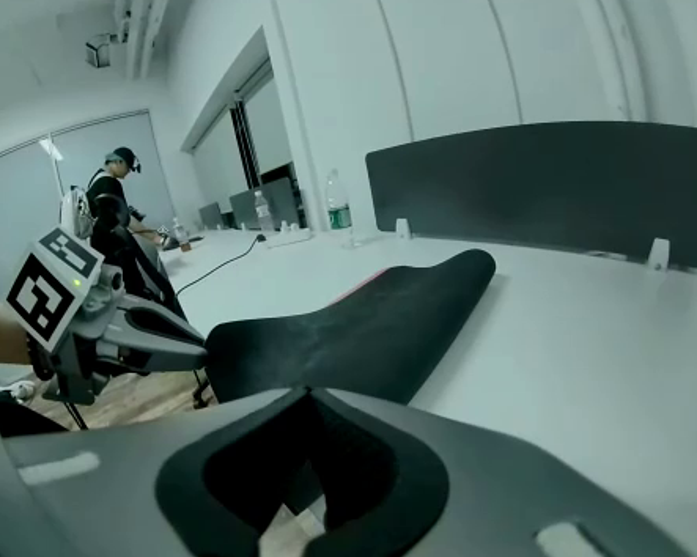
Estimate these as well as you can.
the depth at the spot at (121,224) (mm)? 649
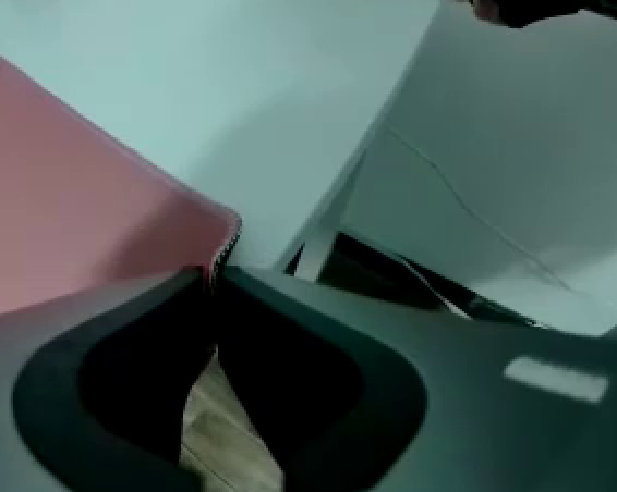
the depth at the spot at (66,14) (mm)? 228
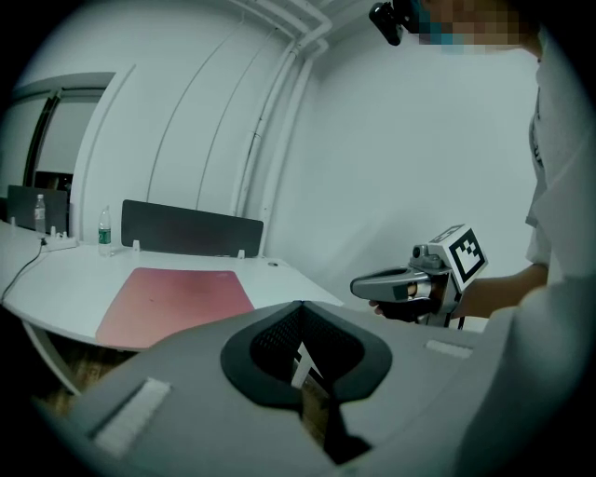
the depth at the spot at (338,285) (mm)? 712
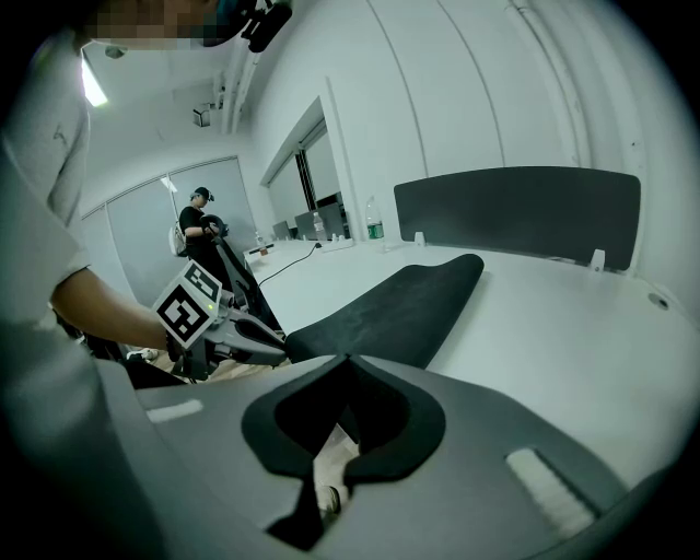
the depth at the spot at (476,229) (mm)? 436
